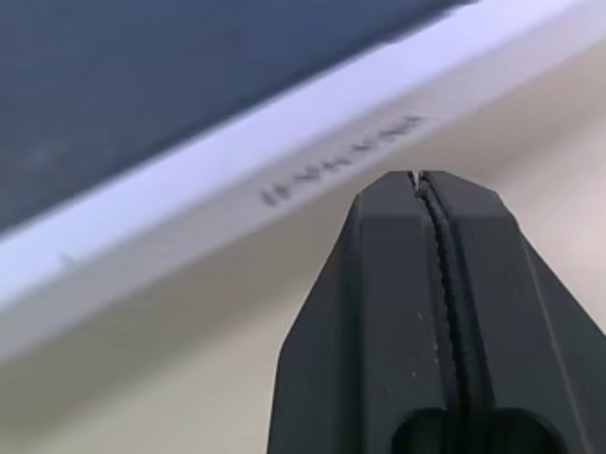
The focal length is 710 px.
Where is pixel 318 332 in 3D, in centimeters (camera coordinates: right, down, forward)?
(0.2, 1.0, 7.1)

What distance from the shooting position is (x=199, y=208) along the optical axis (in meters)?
0.10

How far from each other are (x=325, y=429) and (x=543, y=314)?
23mm

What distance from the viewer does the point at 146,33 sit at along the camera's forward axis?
0.10m

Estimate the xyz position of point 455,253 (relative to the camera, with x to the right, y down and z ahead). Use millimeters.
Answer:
(16, 3, 73)

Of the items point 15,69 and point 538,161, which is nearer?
point 15,69

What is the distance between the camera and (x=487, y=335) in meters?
0.06

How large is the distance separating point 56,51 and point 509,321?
7.2 cm

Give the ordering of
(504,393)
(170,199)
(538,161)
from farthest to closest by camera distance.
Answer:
(538,161)
(170,199)
(504,393)

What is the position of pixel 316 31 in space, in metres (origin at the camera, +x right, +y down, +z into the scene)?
(0.002, -0.028, 0.100)

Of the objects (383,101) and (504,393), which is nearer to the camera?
(504,393)

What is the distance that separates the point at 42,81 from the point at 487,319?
69 millimetres

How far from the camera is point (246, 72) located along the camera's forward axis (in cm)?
9.9

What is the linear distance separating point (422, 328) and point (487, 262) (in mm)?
11

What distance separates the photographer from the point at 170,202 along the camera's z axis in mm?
97

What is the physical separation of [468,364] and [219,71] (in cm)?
5.5

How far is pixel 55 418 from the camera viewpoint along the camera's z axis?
0.13 metres

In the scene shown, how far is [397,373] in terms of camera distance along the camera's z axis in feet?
0.20

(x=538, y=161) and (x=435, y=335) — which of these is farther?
(x=538, y=161)

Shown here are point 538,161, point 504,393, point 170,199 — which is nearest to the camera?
point 504,393

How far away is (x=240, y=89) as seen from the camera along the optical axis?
0.10m

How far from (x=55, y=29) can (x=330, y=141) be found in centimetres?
4.2

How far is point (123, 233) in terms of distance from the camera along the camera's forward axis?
9.6 centimetres
